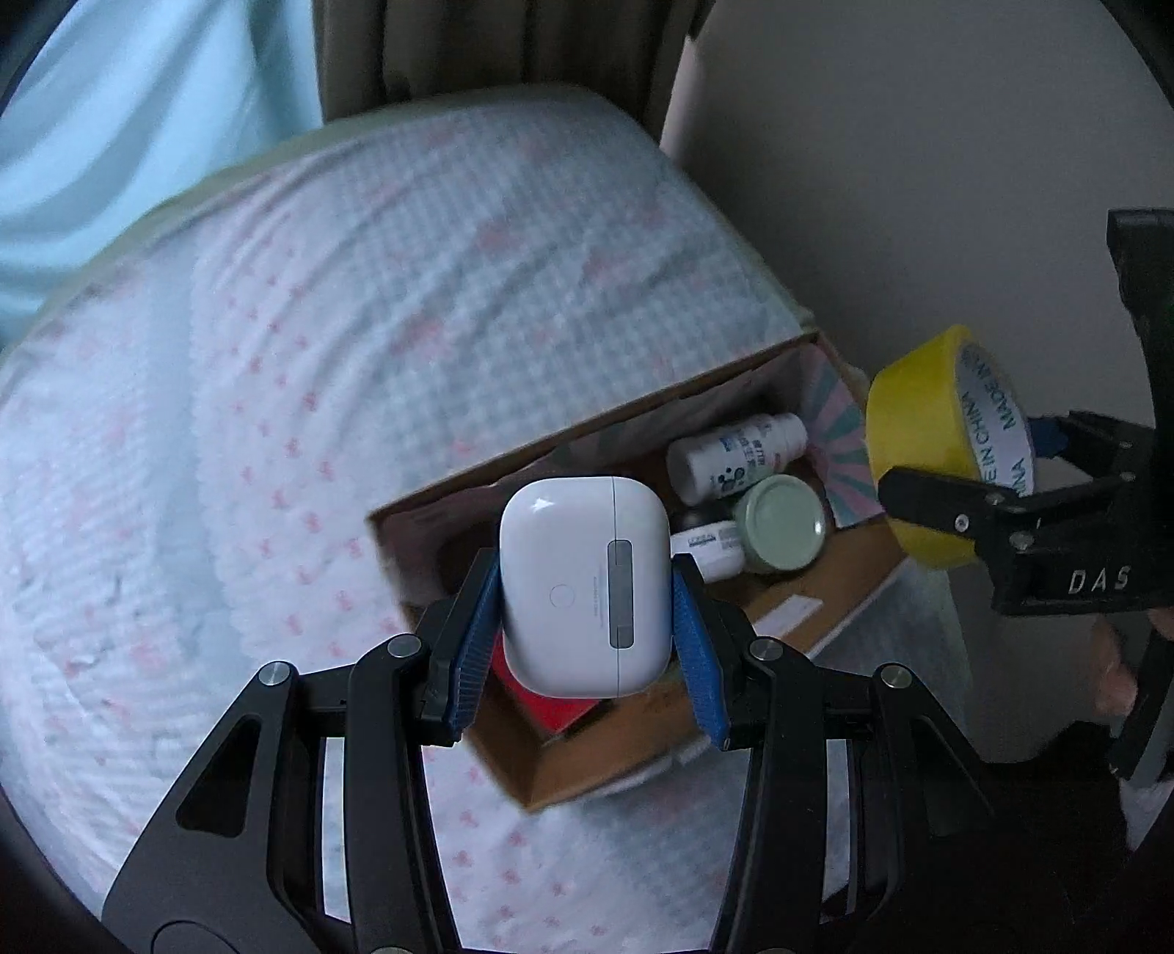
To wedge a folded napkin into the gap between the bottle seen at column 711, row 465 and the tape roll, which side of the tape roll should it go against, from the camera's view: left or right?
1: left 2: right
1
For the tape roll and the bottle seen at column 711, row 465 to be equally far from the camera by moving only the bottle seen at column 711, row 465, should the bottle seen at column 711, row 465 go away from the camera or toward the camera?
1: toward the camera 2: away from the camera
1
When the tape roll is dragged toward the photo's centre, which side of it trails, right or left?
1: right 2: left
1
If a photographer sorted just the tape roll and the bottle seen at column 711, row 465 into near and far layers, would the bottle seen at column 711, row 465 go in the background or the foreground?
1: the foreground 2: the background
2
